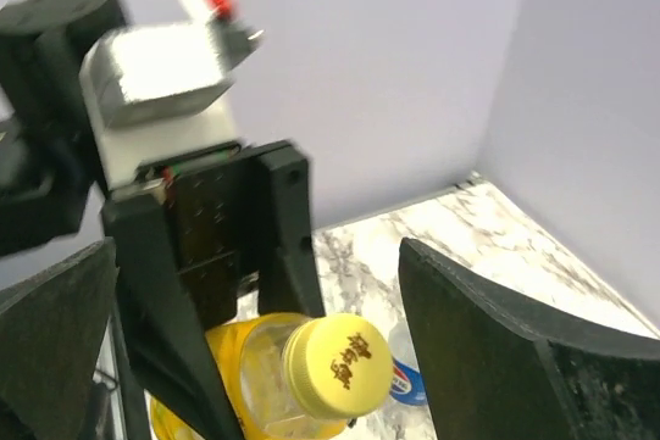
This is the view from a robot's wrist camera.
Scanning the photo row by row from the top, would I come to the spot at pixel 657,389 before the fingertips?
no
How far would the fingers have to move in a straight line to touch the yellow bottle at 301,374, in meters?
0.039
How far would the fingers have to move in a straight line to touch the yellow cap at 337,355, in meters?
0.039
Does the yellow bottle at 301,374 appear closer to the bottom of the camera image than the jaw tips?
yes
